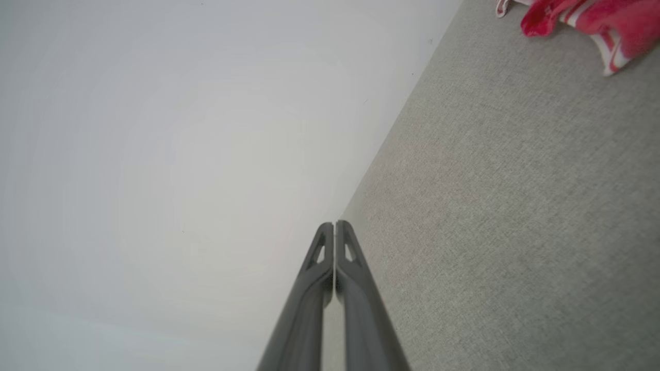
[request] Quick one: pixel (x=529, y=13) nearer the lens than pixel (x=511, y=358)?
[reply] Nope
[request] Has pixel (x=611, y=159) got more than 20 cm of space between it and the camera?
[reply] Nope
[request] What's the 3D distance pixel (x=611, y=159) to pixel (x=405, y=46) in centimetres?
[reply] ~46.2 cm
